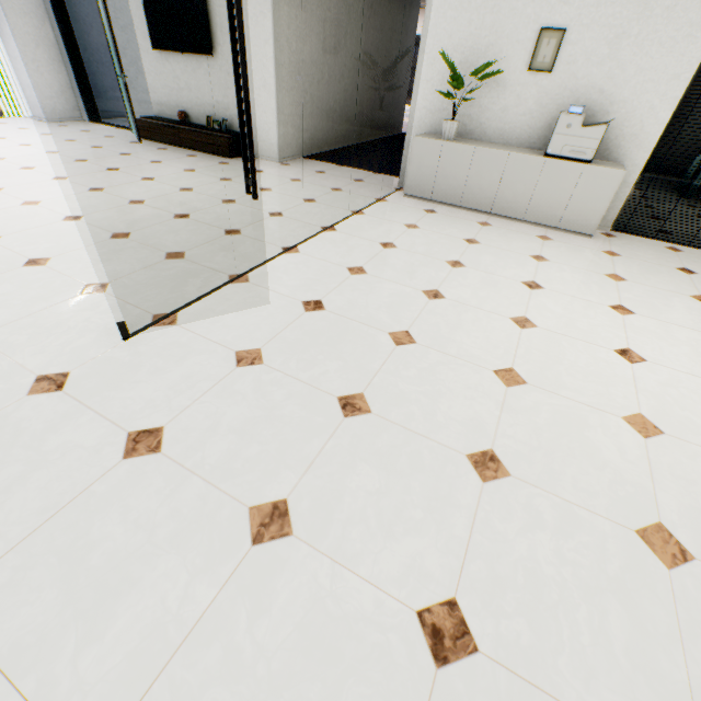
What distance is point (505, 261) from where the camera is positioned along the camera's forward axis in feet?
12.2

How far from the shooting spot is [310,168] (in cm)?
631

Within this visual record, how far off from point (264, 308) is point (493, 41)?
4562 mm

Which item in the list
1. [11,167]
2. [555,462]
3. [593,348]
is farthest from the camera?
[11,167]

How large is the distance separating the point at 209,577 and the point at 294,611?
33cm

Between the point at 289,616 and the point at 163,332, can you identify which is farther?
the point at 163,332

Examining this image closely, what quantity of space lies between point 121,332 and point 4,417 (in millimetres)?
709

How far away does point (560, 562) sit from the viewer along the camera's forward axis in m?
1.41

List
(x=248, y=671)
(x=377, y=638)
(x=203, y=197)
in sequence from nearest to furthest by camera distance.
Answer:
(x=248, y=671)
(x=377, y=638)
(x=203, y=197)

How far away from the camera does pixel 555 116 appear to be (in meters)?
4.42

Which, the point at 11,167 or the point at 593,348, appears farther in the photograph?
the point at 11,167

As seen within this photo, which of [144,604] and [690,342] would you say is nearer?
[144,604]

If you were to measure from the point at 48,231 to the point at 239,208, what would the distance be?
1.92 m

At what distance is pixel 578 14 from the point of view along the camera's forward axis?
3889 mm

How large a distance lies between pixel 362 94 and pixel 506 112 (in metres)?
4.77

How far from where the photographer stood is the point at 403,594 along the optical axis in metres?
1.28

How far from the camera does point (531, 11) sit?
4039 millimetres

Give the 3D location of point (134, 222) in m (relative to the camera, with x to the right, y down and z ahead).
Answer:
(-2.31, -1.36, 3.75)

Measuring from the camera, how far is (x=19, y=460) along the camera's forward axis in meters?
1.56

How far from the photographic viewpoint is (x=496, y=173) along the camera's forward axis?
15.1 feet

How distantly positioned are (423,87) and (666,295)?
405cm

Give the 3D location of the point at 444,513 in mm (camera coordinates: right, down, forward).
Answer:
(409, 710, 1530)

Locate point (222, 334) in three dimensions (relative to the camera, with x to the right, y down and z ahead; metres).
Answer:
(-0.87, -0.11, 2.38)
